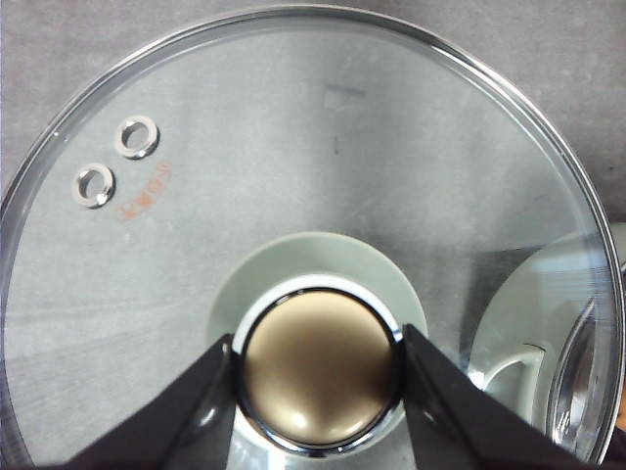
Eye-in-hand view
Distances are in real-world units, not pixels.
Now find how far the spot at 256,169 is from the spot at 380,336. approximately 0.293 metres
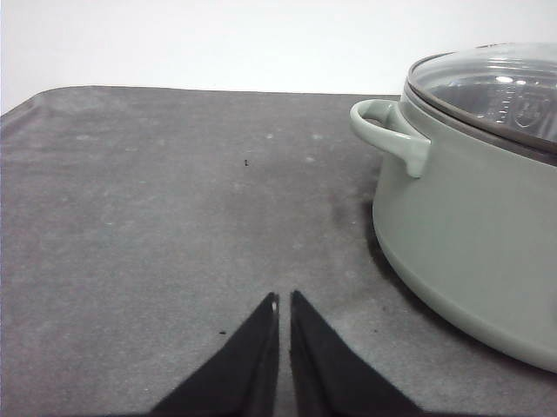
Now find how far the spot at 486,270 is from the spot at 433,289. approximately 0.041 metres
